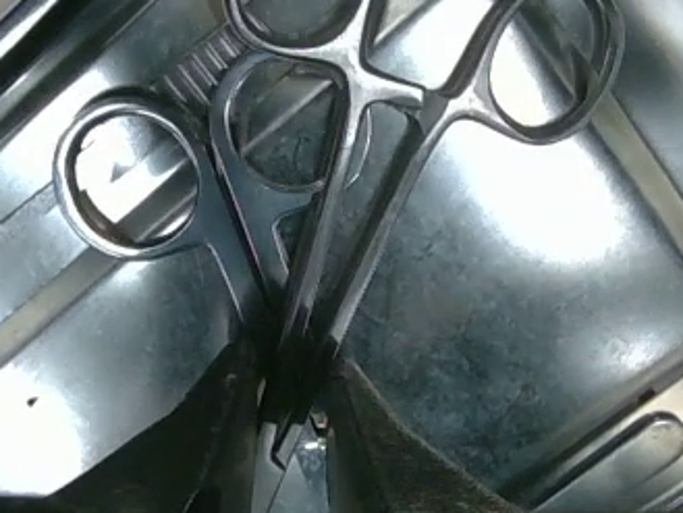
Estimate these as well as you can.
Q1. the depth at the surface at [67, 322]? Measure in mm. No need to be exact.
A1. 144 mm.

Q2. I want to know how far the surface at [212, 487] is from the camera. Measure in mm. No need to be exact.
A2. 84 mm.

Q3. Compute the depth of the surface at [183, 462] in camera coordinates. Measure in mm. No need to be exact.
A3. 91 mm.

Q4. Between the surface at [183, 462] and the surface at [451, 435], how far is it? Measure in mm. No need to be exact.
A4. 80 mm.

